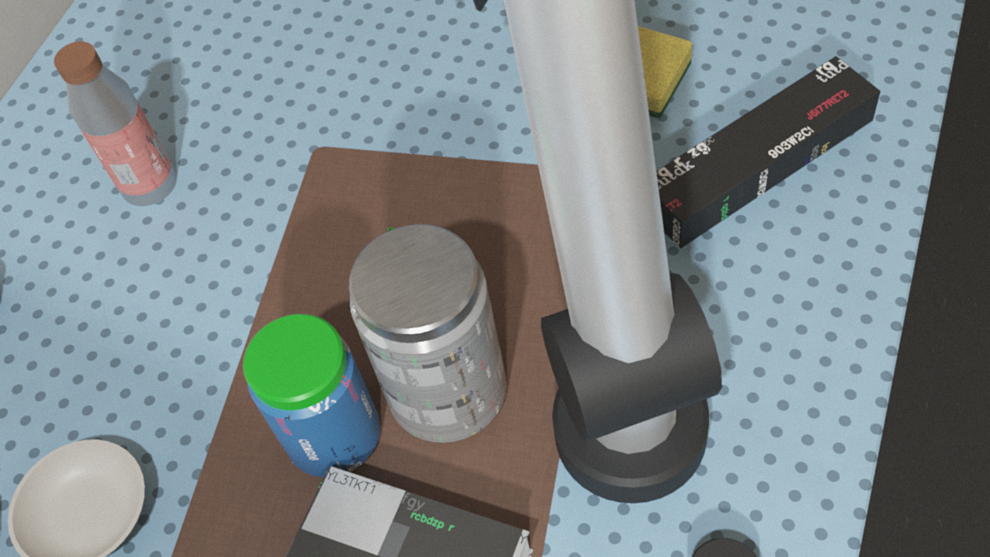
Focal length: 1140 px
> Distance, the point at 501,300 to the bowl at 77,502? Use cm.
32.4 centimeters.
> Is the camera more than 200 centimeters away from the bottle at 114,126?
No.
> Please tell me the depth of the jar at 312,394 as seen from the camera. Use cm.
68.0 centimeters.
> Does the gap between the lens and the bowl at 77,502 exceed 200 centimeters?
No.
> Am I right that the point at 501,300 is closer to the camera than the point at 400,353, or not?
No.
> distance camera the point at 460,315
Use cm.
66.3 centimeters.
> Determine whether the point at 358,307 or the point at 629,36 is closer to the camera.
The point at 629,36.
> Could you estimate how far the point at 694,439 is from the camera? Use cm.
72.2 centimeters.
